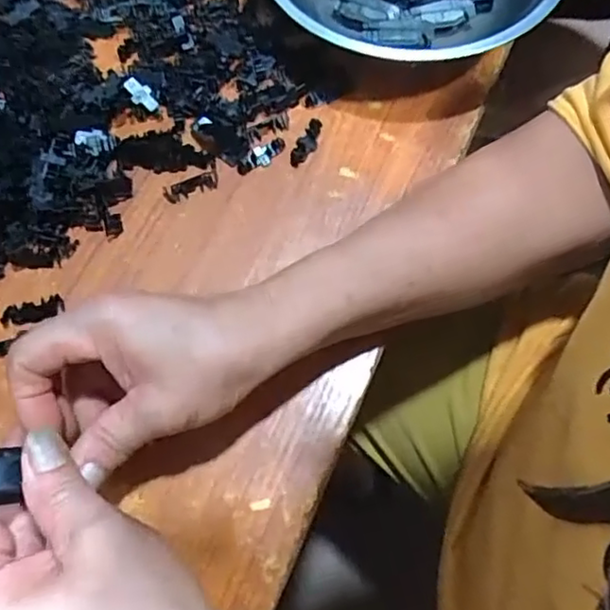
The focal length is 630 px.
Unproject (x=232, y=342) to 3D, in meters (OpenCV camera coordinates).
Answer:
(-0.033, 0.015, 0.290)

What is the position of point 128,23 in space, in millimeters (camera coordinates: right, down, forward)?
(-128, -204, 422)

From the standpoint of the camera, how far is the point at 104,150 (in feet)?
1.278

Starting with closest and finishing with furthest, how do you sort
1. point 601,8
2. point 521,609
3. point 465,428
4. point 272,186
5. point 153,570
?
point 153,570, point 521,609, point 272,186, point 465,428, point 601,8

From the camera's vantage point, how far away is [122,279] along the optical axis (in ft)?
1.241

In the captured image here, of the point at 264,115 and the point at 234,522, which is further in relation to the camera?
the point at 264,115

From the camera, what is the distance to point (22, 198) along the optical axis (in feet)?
1.216

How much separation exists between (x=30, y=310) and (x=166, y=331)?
131 mm

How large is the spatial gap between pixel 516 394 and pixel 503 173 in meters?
0.167

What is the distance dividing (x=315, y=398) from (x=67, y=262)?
6.72 inches

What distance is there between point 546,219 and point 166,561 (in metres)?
0.236

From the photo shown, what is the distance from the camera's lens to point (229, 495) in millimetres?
346

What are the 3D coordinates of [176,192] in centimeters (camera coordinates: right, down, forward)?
(-8.2, -7.2, 39.1)

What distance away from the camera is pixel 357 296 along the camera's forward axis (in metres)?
0.310

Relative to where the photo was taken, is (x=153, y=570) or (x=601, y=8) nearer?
(x=153, y=570)

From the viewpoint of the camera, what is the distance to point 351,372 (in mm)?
361

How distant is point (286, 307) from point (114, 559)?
12.1cm

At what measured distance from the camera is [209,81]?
402mm

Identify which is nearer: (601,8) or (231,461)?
(231,461)

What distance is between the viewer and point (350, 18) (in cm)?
41.6

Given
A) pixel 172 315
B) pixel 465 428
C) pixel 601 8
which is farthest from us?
pixel 601 8

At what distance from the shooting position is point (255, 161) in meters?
0.397

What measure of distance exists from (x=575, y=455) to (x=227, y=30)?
32.8cm
